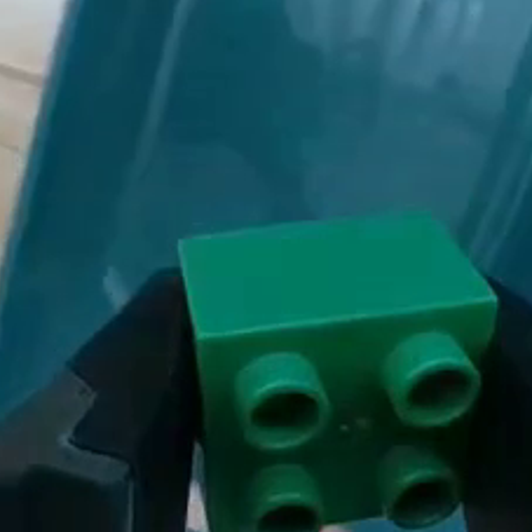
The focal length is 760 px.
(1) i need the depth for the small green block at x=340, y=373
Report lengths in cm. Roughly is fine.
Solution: 8 centimeters
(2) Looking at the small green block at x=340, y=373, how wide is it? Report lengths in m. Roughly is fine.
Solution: 0.03 meters
